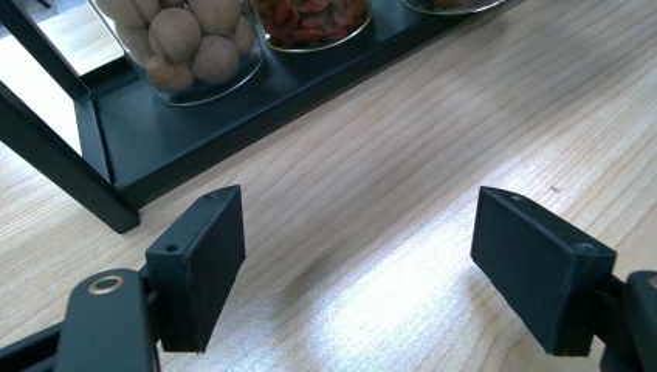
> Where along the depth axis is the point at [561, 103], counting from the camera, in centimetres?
16.0
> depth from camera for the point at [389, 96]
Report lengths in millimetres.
182
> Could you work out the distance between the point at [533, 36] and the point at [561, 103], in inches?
2.2
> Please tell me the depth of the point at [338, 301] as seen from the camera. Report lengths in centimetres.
12.5
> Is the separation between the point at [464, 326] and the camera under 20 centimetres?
yep
